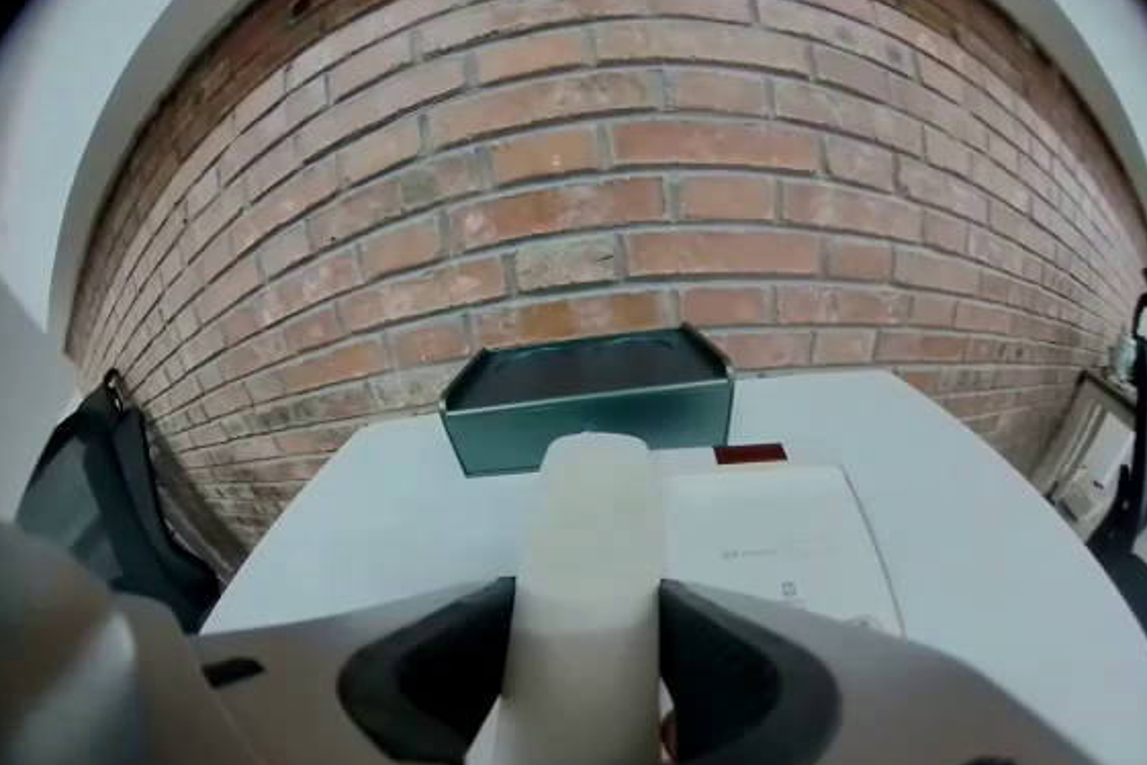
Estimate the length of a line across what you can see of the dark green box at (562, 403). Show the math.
Actual span ~ 24.1 cm
Endpoints: (443, 419), (735, 381)
Apparent span = sqrt((735 - 443)**2 + (419 - 381)**2) = 294 px
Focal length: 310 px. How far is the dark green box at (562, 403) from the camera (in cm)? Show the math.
Depth = focal length * actual span / apparent span = 310 * 24.1 / 294 = 25.4 cm
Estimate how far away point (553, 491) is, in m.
0.12
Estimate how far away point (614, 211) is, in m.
0.28
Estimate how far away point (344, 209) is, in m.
0.27
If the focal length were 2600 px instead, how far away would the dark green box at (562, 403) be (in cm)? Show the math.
Depth = focal length * actual span / apparent span = 2600 * 24.1 / 294 = 213.1 cm
